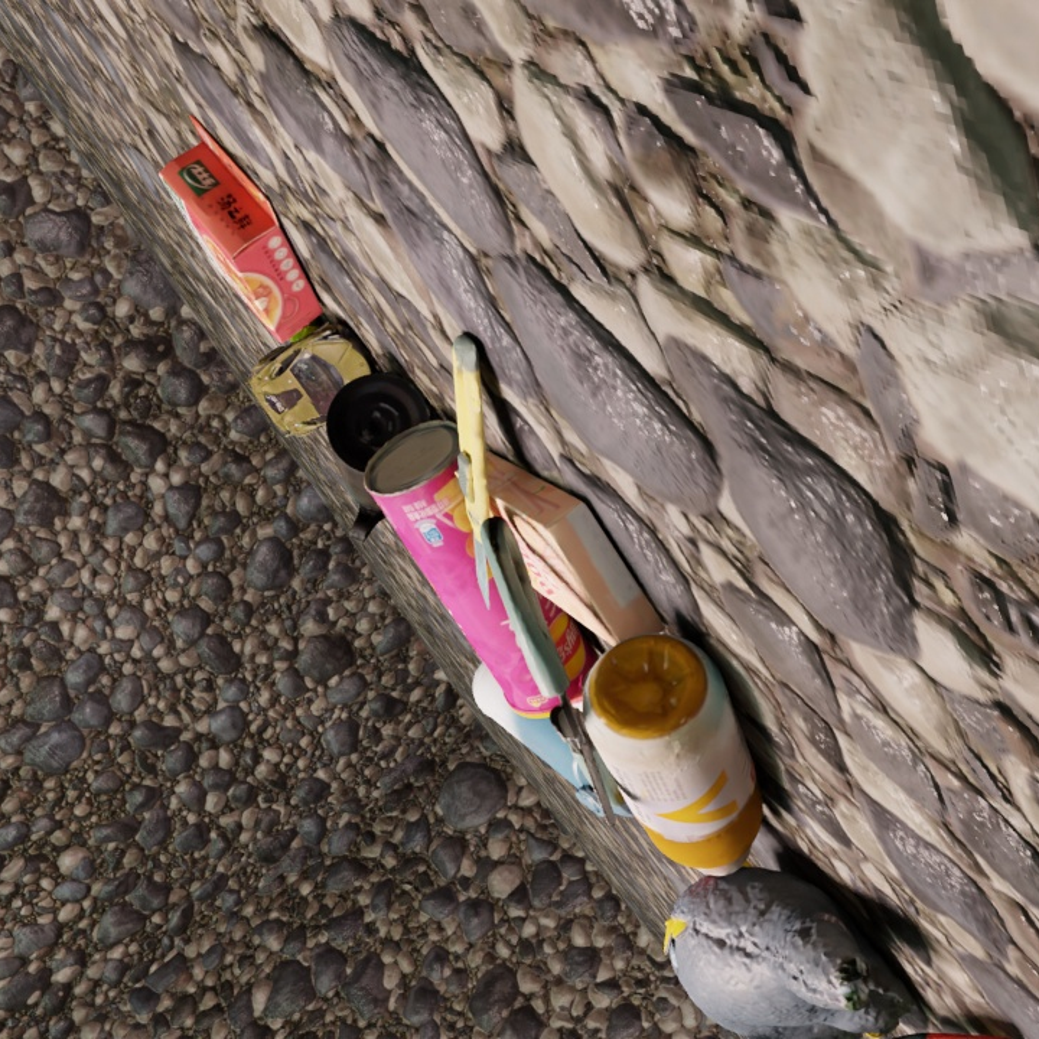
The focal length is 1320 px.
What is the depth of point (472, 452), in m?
0.684
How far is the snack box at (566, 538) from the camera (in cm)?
71.6
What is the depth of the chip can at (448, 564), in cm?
85.8
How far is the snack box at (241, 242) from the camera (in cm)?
95.7
